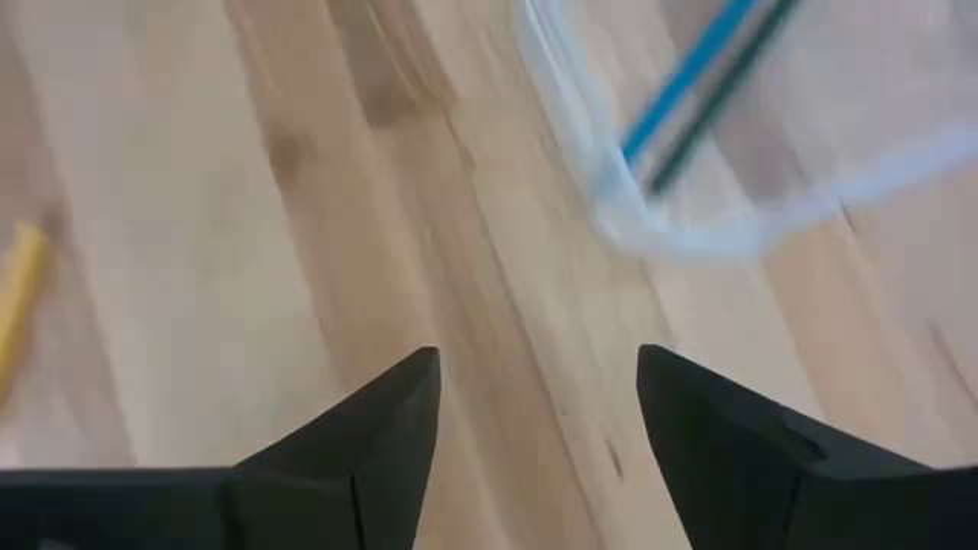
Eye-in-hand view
Check whether the end effector's approach axis comes within 4 cm of the dark pencil at (726, 92). Answer: No.
How far must I push the gripper forward so the fingertips line up with the dark pencil at (726, 92)? Answer: Approximately 11.9 cm.
For the fingers to point straight at the blue pencil at (691, 75), how much horizontal and vertical travel is needed? Answer: Right: 7.0 cm, then up: 6.3 cm.
